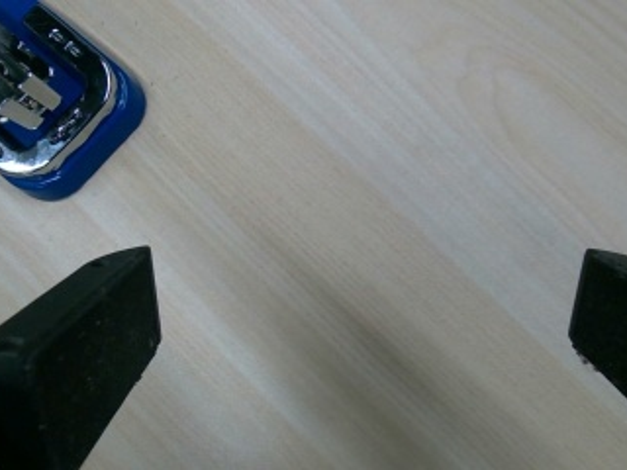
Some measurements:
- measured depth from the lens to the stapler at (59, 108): 15.0 centimetres.
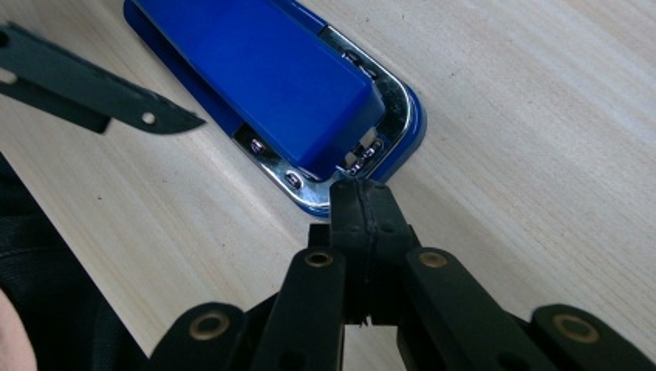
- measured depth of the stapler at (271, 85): 7.2 centimetres.
